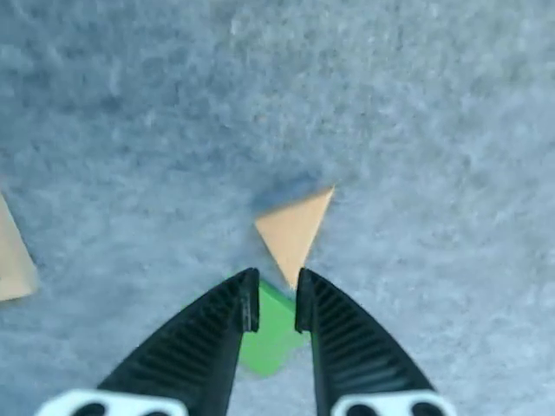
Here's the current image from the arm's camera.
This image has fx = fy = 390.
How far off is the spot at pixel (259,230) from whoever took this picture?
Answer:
approximately 15.3 cm
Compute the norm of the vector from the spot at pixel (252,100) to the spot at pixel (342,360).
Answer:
approximately 9.8 cm
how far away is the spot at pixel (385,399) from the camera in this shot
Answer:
approximately 7.7 cm
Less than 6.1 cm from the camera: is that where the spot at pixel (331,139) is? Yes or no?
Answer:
no
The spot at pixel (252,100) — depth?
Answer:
approximately 14.6 cm
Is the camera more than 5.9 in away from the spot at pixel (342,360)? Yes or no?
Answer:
no
